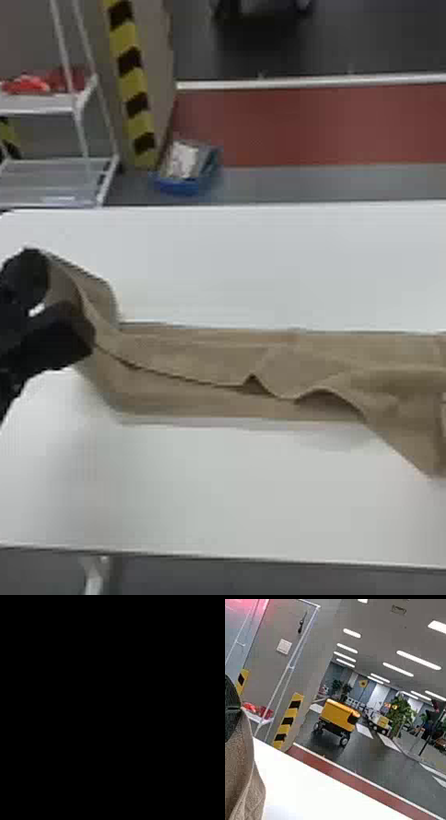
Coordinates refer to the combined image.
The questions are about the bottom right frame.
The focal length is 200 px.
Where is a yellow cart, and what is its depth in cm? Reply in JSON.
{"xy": [338, 717], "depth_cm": 392.9}
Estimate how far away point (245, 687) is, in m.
2.09
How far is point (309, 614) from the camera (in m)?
1.88
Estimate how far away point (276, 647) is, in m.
1.99
